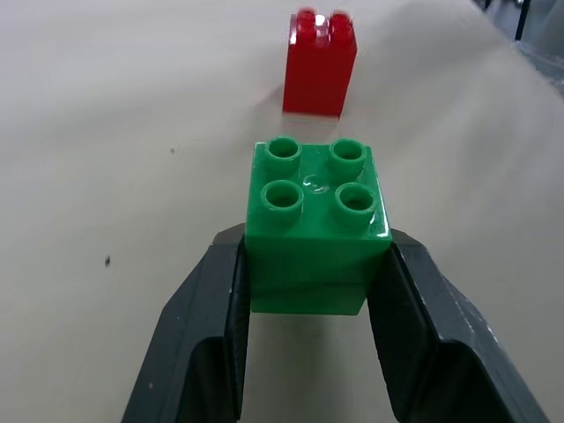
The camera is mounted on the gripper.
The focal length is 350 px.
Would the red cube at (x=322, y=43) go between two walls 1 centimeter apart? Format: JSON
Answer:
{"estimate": false}
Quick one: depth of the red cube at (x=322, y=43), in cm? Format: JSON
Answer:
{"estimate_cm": 16}
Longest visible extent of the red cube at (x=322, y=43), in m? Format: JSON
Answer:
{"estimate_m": 0.05}
